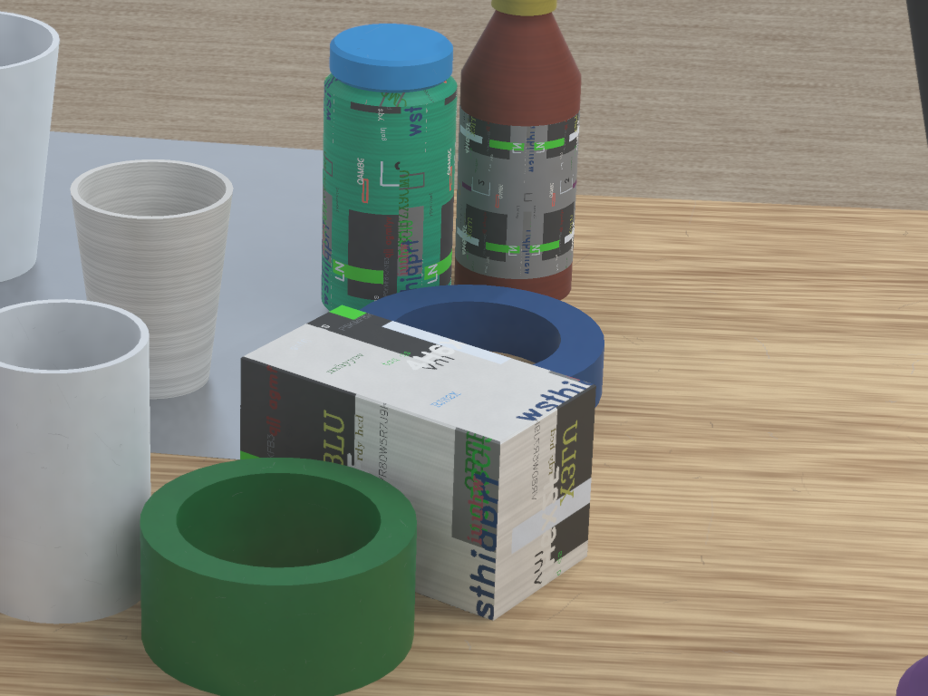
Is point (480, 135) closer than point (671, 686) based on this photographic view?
No

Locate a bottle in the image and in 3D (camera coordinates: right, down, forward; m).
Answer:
(518, 153), at (0.025, -0.089, 1.436)

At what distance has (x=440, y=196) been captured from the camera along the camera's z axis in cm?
141.8

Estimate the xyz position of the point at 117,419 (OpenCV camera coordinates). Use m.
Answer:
(-0.128, 0.026, 1.160)

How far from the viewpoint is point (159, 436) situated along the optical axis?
4.372 feet

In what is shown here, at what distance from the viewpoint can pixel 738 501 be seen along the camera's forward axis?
1294 millimetres

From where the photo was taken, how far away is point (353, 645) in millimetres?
1139

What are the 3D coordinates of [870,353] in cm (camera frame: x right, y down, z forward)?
(18.6, 0.3, 143.3)

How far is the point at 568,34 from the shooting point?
4.747m

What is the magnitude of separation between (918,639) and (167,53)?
351.8 centimetres

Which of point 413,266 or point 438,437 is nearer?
point 438,437

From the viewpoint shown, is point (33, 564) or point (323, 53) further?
point (323, 53)

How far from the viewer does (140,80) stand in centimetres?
450.4

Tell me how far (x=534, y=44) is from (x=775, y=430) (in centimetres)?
21.3

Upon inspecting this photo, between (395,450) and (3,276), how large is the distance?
1.139 feet

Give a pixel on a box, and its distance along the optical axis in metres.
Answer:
(437, 445), 1.183 metres

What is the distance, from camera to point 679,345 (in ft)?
4.709

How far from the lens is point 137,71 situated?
4.539m

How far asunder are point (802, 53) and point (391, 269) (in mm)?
3349
